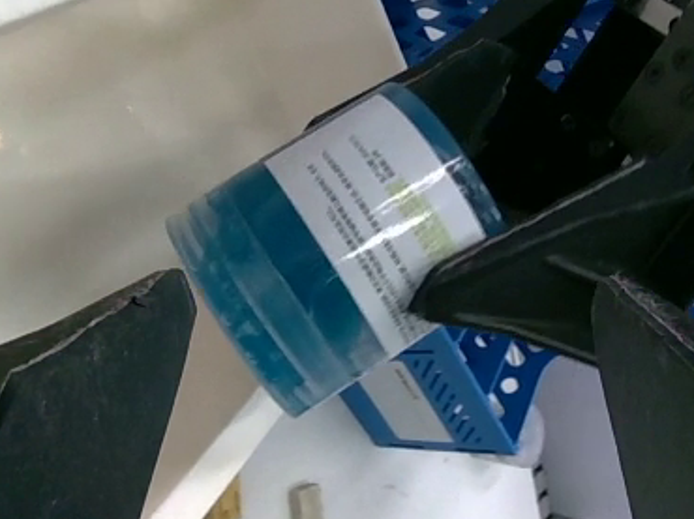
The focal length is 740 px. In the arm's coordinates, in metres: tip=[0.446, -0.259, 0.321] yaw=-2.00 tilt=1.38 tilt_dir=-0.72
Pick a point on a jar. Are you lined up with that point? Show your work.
Jar: at (336, 246)
Spot straight below the gripper: (261, 308)
Gap right in the image ≈ 0.007 m
Gap up in the image ≈ 0.013 m
Image right, in the arm's axes = (cos(yaw), sin(yaw)) = (cos(-2.00), sin(-2.00)) = (-0.416, -0.909)
Image up, in the arm's axes = (-sin(yaw), cos(yaw)) = (0.909, -0.416)
Move = gap right × image right + gap up × image up = 0.007 × (-0.416, -0.909) + 0.013 × (0.909, -0.416) = (0.009, -0.012) m
Target = tip + move = (0.446, -0.259) + (0.009, -0.012) = (0.455, -0.271) m
Length of the move = √(0.009² + (-0.012)²) = 0.015 m
Lined up (within 0.02 m)? 0.015 < 0.02, so yes
